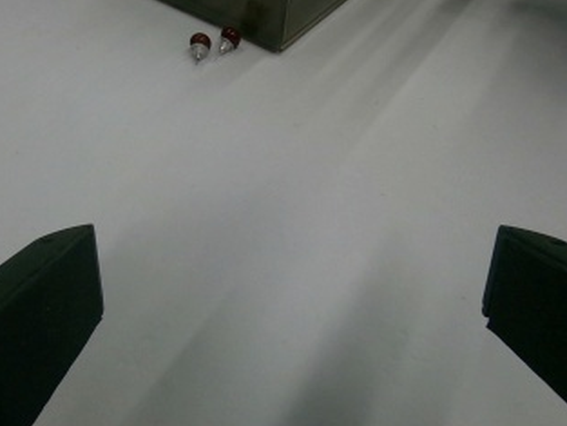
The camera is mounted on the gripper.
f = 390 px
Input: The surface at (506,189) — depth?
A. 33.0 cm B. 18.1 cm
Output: B.
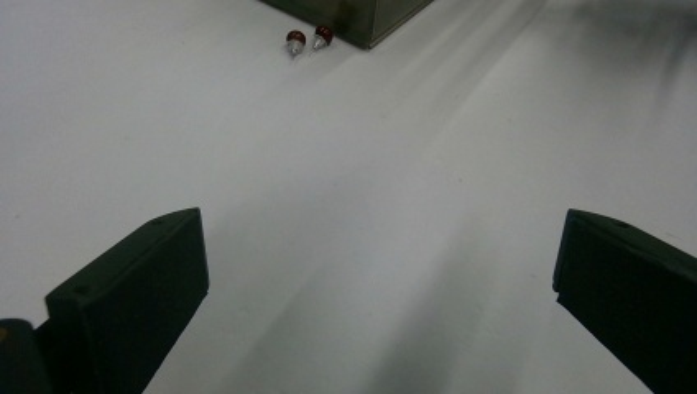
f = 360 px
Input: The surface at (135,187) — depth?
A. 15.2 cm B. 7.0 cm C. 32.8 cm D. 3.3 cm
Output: A.
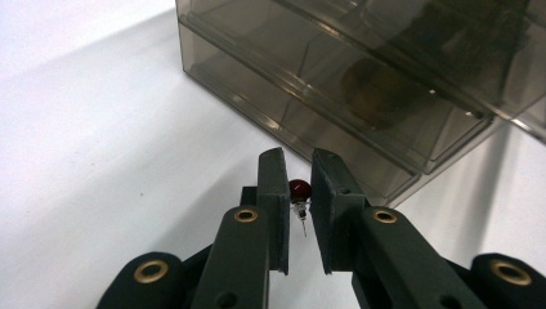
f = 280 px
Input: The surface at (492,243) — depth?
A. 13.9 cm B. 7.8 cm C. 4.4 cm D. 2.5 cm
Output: A.
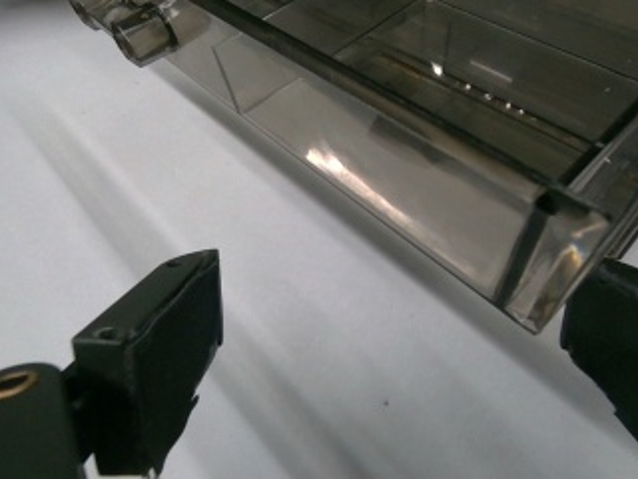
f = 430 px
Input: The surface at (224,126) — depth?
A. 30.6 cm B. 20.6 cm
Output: B.
